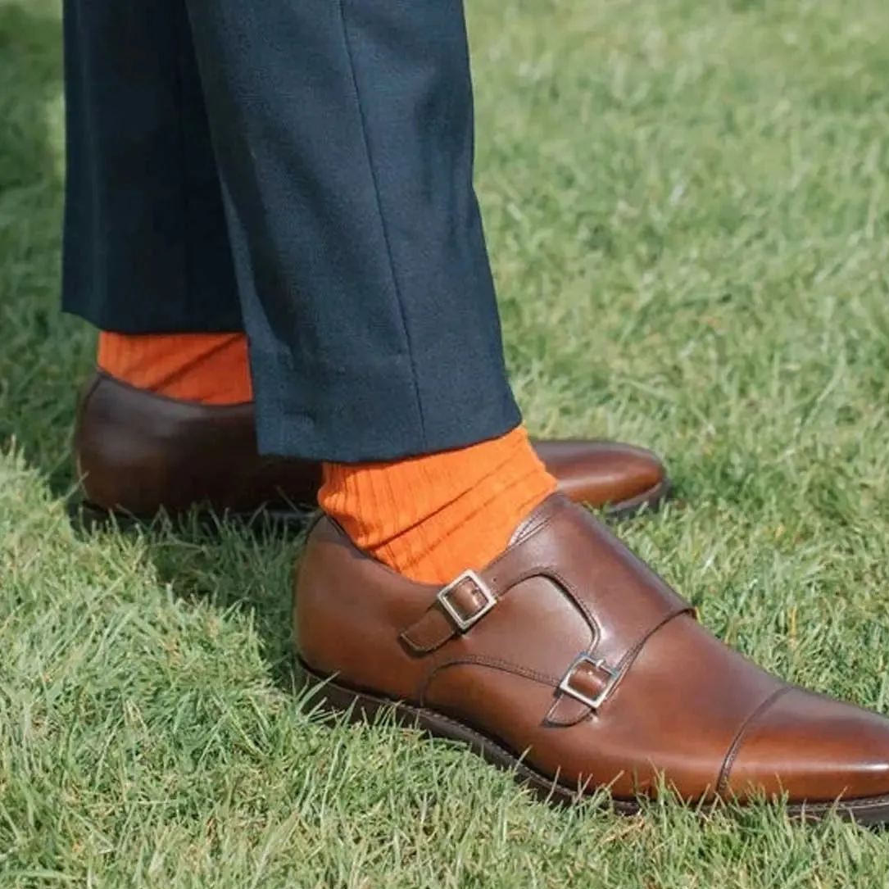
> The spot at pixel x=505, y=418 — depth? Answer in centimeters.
Approx. 110.5 cm
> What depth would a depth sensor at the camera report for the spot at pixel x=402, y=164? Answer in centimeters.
Approx. 105.4 cm
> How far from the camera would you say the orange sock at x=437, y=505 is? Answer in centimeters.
Approx. 110.2 cm
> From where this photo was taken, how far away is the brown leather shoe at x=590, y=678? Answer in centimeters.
Approx. 109.0 cm
